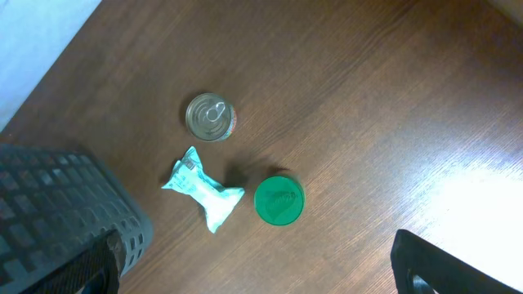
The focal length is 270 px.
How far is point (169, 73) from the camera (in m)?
0.46
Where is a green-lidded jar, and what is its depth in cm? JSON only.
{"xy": [280, 191], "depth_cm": 34.6}
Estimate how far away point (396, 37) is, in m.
0.39
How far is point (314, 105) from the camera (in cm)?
41.7
